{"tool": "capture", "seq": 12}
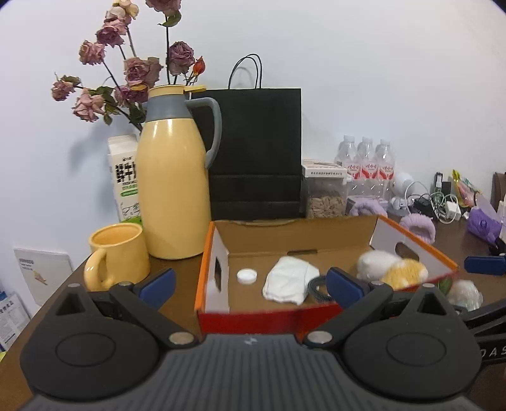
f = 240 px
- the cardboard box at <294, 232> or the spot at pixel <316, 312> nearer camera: spot at pixel <316, 312>
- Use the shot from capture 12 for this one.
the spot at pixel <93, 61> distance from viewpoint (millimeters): 364
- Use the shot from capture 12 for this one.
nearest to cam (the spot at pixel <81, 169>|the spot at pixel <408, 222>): spot at pixel <408, 222>
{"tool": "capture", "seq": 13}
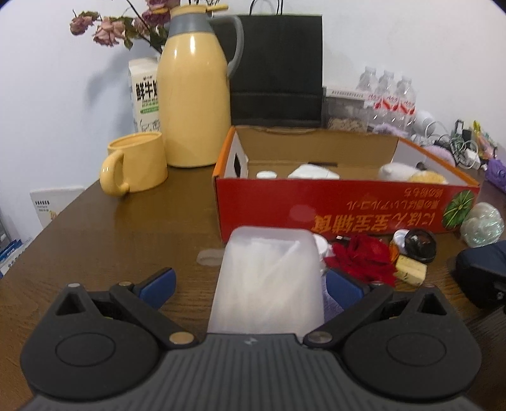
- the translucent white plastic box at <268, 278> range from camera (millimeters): 136
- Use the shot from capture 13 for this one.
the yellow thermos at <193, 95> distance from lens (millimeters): 360
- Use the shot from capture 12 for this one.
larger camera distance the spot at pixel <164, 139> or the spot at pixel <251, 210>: spot at pixel <251, 210>
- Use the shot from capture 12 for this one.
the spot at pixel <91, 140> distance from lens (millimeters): 590
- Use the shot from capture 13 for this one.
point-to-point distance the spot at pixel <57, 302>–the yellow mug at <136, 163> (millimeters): 294
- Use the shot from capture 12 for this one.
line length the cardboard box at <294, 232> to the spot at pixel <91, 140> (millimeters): 657
